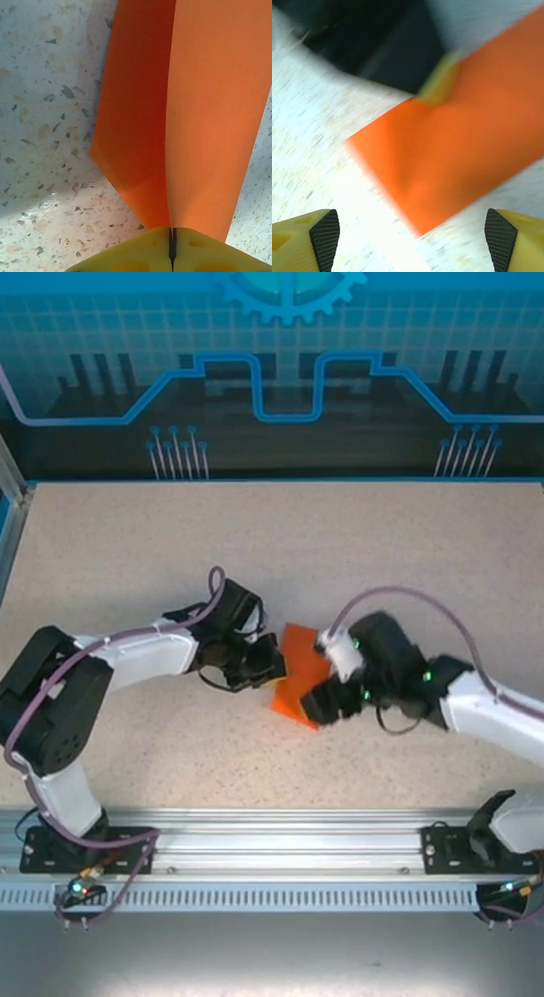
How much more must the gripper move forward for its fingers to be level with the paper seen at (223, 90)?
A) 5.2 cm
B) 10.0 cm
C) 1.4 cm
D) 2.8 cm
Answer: A
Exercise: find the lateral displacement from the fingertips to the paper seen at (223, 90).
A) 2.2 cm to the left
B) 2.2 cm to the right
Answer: B
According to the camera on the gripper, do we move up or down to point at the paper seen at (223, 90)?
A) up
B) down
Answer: A
